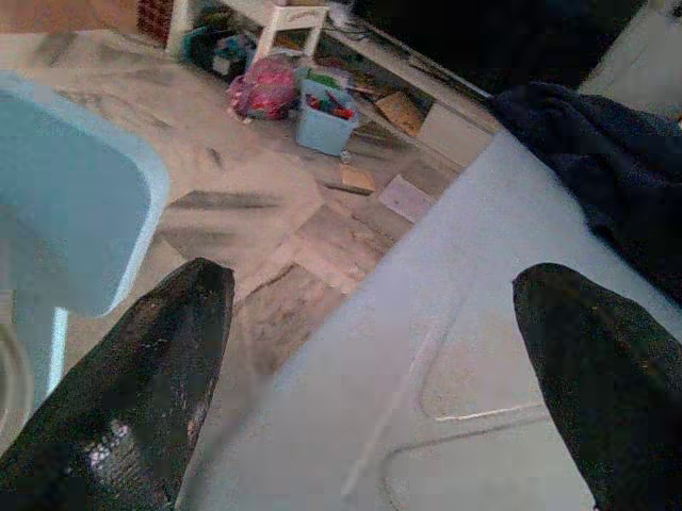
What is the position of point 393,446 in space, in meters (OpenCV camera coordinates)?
(0.013, 0.049, 0.107)

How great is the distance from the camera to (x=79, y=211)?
35.3cm

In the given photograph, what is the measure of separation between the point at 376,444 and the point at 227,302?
5.1 cm

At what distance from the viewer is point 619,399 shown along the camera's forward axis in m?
0.067

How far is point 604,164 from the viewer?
0.326 metres

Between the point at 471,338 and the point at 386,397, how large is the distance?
0.155ft

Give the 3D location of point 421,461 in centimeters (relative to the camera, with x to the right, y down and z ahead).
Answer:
(2.0, 5.3, 10.8)

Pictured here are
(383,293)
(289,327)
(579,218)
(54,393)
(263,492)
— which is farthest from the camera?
(289,327)

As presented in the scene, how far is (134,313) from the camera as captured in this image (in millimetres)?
70

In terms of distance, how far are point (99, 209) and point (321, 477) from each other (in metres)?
0.330

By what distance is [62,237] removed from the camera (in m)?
0.366

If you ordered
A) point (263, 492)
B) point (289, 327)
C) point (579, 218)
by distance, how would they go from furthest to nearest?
point (289, 327)
point (579, 218)
point (263, 492)

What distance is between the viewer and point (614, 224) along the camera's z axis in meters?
0.291

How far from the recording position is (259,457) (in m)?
0.093

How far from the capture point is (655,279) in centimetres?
27.3

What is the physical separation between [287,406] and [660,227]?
0.282m

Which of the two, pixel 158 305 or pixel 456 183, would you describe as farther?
pixel 456 183

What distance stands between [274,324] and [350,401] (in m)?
0.981

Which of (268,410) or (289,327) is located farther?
(289,327)

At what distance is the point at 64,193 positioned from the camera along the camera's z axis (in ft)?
1.138

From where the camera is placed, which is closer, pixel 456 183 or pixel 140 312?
pixel 140 312

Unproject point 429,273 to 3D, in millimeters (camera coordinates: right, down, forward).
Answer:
(35, 8, 167)

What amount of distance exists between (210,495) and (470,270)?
5.17 inches
